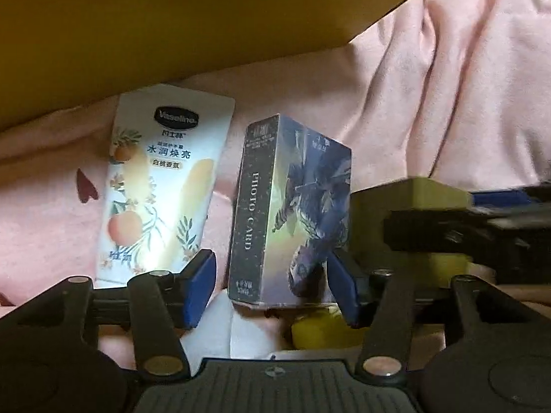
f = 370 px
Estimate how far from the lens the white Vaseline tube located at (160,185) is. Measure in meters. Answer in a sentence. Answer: From where the picture was taken, the white Vaseline tube located at (160,185) is about 0.151 meters away.
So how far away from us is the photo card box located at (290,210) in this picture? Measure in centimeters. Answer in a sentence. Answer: The photo card box located at (290,210) appears at a camera distance of 16.0 centimeters.
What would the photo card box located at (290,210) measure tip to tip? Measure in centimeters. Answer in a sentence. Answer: Measured end to end, the photo card box located at (290,210) is approximately 8.4 centimeters.
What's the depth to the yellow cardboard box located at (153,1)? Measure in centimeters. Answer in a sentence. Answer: Measured from the camera, the yellow cardboard box located at (153,1) is 10.5 centimeters away.
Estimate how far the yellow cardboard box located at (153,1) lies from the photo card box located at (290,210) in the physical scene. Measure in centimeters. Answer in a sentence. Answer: The 3D distance between the photo card box located at (290,210) and the yellow cardboard box located at (153,1) comes to 10.1 centimeters.
